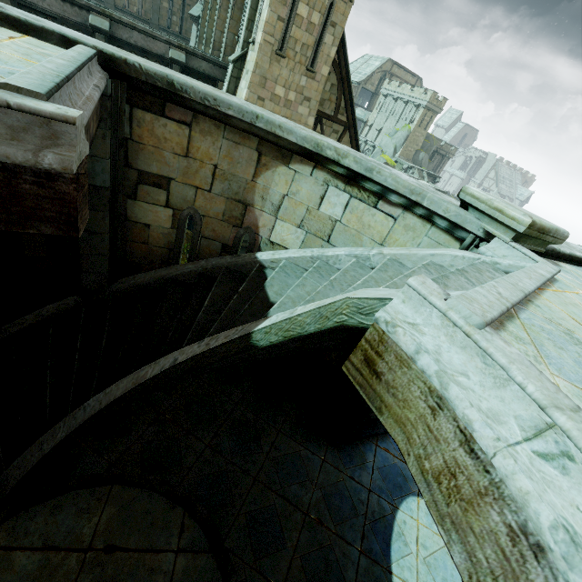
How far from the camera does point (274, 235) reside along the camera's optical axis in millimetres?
4859

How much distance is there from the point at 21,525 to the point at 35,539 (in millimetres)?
252

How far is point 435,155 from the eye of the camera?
5947 cm

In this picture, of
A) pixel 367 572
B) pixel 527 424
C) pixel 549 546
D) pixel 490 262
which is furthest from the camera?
pixel 367 572

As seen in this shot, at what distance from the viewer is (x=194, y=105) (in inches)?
150

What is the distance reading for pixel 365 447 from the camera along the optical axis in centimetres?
582

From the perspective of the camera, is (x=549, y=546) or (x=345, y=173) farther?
(x=345, y=173)

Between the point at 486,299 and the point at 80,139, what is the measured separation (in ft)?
7.39

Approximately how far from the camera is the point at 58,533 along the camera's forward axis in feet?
11.3

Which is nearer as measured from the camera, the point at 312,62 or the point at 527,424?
the point at 527,424

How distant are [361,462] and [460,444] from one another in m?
5.19

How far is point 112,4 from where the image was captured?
22984 mm

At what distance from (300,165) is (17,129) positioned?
3.35 meters

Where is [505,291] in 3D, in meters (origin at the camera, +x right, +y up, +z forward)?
(1.19, 0.00, 1.62)

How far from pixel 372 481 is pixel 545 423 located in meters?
5.35

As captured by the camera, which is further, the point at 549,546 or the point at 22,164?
the point at 22,164

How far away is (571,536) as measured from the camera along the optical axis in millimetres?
802

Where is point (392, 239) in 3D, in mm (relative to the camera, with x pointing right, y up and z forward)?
(1455, 737, 4176)

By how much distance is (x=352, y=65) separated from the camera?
218 feet

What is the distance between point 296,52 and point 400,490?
16259 mm

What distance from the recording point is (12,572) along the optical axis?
3107mm

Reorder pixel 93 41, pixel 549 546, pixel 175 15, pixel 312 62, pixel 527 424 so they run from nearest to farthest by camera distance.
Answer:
pixel 549 546, pixel 527 424, pixel 93 41, pixel 312 62, pixel 175 15

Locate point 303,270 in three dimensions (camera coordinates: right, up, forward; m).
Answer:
(0.19, 0.31, 4.47)
